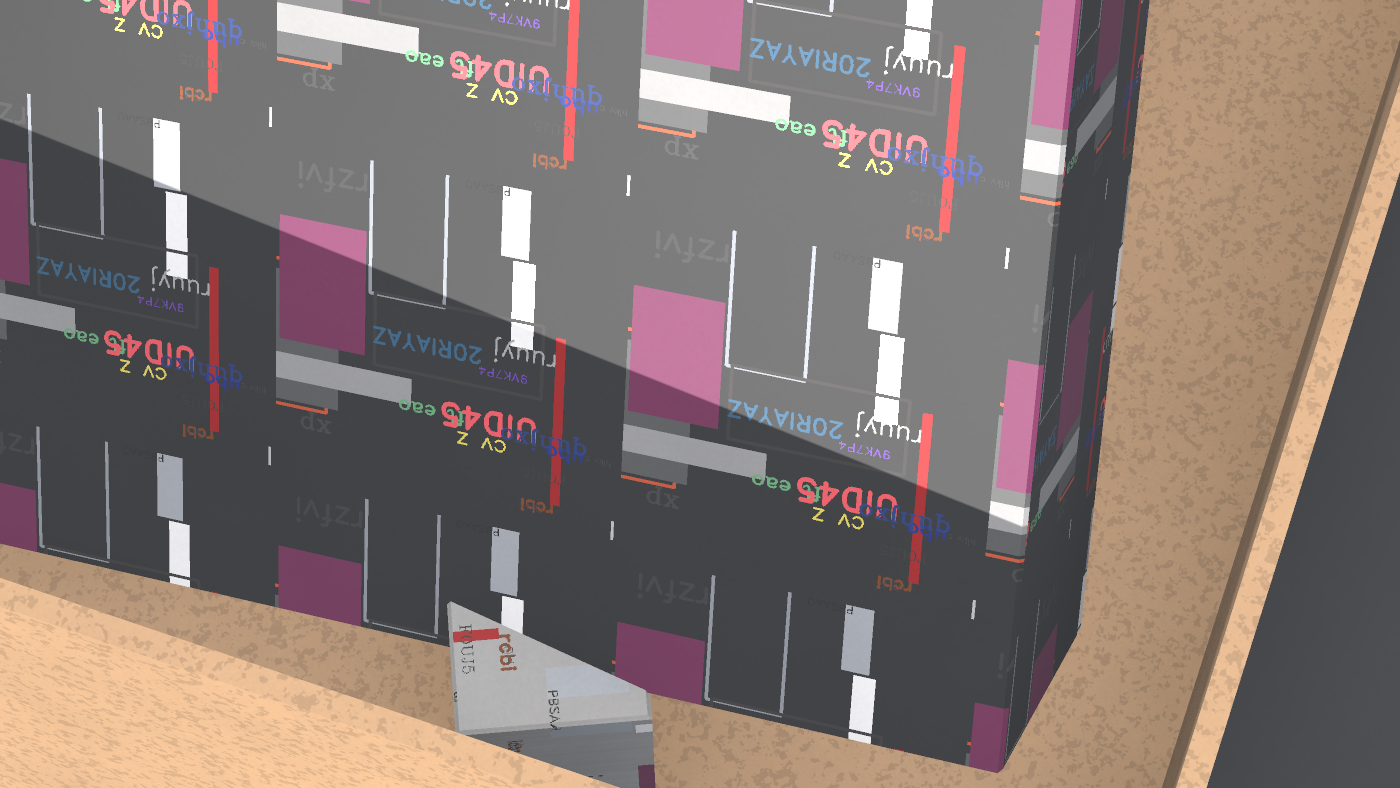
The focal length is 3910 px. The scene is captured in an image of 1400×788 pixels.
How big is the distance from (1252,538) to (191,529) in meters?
0.21

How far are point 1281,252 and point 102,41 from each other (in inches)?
11.33

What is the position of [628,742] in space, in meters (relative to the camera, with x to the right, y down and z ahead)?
(-0.014, 0.069, 0.773)

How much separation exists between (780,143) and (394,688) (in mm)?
201

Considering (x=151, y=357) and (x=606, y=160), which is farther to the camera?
(x=151, y=357)

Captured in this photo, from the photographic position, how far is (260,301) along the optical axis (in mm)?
755

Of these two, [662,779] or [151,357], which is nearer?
[151,357]

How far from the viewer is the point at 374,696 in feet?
2.79

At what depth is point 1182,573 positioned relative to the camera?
86.0 cm

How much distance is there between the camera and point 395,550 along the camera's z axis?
2.521ft

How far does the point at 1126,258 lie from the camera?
0.89 metres

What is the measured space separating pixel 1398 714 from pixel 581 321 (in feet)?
0.74

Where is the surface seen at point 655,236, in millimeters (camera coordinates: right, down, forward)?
(-8, -29, 719)

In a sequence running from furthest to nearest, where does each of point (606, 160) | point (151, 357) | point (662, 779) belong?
point (662, 779), point (151, 357), point (606, 160)

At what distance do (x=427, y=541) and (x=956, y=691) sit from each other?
109 millimetres

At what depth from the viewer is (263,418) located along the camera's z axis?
766mm

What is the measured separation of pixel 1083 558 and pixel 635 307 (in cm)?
11.4

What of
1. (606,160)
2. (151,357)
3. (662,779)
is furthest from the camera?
(662,779)

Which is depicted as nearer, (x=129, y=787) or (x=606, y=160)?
(x=606, y=160)

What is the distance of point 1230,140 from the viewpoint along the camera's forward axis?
0.90 meters

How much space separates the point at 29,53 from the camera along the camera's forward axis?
75.0 cm

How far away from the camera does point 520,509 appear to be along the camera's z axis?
754 millimetres

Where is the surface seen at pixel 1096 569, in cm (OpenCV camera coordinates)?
(8.7, 3.9, 86.0)
